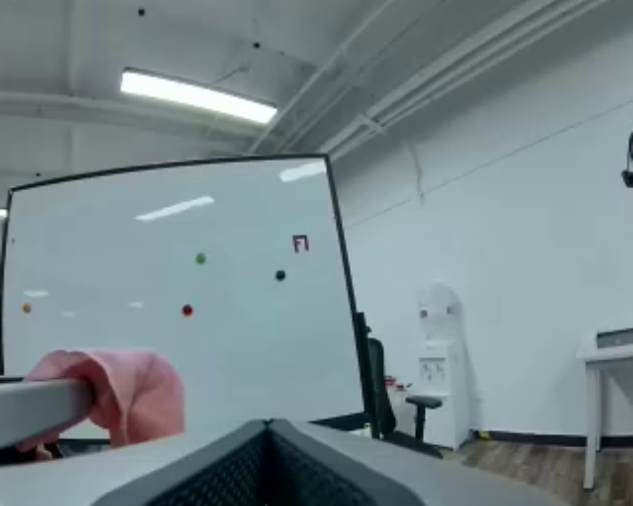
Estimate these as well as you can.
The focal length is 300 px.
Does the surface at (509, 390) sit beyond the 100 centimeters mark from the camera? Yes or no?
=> Yes.
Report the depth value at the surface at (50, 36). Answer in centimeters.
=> 173.0 centimeters.
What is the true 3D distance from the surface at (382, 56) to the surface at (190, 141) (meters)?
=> 2.482 meters.
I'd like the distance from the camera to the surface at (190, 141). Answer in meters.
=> 3.539 meters.
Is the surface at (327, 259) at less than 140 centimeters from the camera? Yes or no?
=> Yes.
